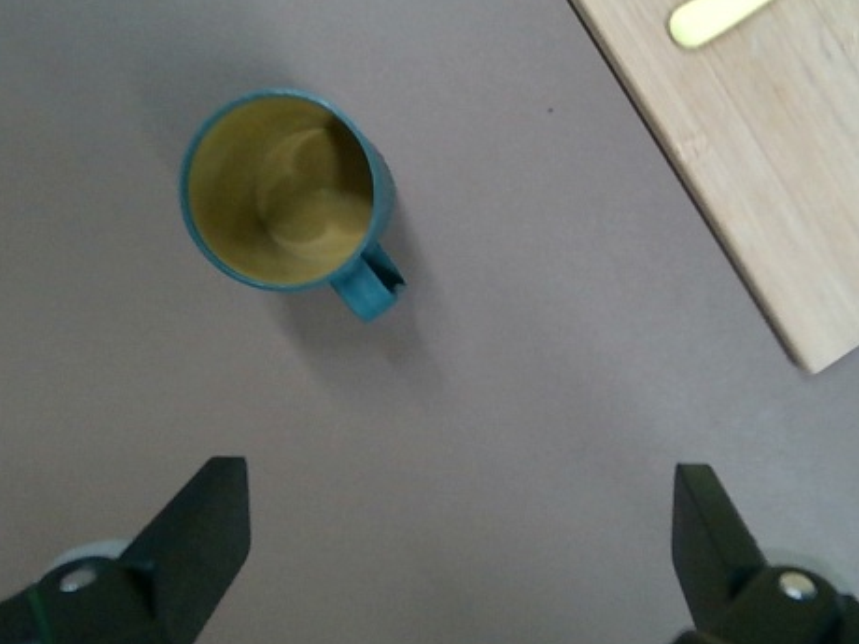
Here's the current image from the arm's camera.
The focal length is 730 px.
Prompt: Imagine showing someone this image flipped left-to-right; which object would they see farther right, the thin handle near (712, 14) or the cup?
Response: the cup

Prompt: To grab the cup from the side while staying clear of the thin handle, approach from its right or left side, camera's view?
Response: left

Prompt: A scanner reads this picture one horizontal line at a time, beginning with the bottom line. Which of the cup or the thin handle does it reach first?
Response: the cup

